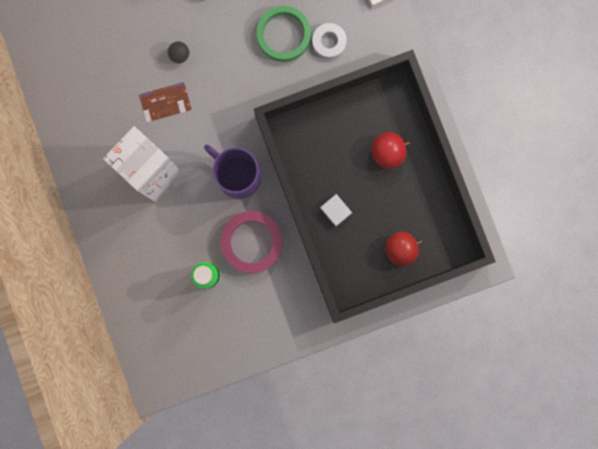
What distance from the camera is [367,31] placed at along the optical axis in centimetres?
172.3

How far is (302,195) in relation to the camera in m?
1.699

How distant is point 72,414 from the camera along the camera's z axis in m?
1.265

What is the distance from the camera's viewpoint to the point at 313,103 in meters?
1.710

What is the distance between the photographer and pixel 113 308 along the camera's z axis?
5.532ft

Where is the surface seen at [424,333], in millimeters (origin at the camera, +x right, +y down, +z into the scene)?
(326, 283, 2428)

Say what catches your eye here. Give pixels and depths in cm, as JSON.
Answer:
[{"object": "bottle", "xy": [206, 275], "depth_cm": 158.8}]

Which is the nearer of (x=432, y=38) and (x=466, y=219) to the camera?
(x=466, y=219)

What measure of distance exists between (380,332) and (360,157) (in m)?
0.834

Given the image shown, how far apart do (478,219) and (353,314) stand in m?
0.274

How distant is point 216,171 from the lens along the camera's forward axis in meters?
1.630

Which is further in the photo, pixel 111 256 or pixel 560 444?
pixel 560 444

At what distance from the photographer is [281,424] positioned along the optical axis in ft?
7.908

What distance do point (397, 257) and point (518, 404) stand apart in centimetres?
96.2

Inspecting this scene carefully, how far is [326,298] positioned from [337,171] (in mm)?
242

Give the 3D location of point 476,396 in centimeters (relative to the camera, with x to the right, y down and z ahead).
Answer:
(46.1, 44.4, 241.9)

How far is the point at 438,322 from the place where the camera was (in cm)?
243.0
